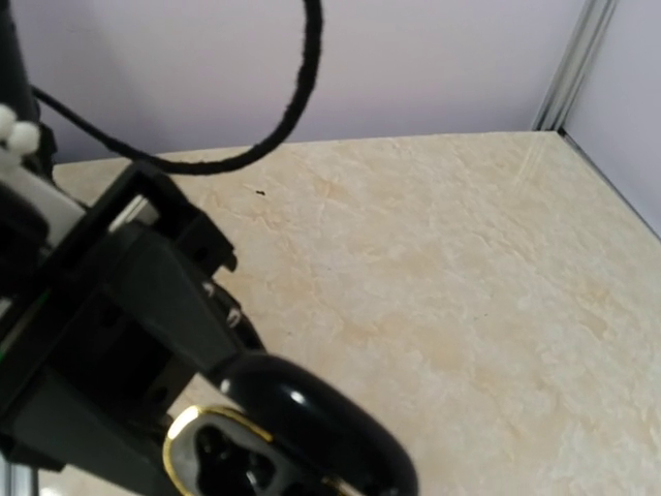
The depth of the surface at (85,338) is 5.4 inches.
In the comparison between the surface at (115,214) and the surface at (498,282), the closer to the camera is the surface at (115,214).
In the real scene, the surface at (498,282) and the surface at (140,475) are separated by 18.0 inches, point to point.
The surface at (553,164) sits 27.5 inches from the camera.
